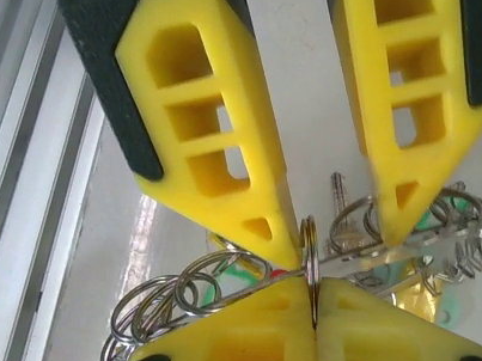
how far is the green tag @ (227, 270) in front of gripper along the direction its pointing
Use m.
About 0.109 metres, forward only.

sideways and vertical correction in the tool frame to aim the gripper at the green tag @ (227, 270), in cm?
You'd move 4.2 centimetres to the left and 9.2 centimetres down.

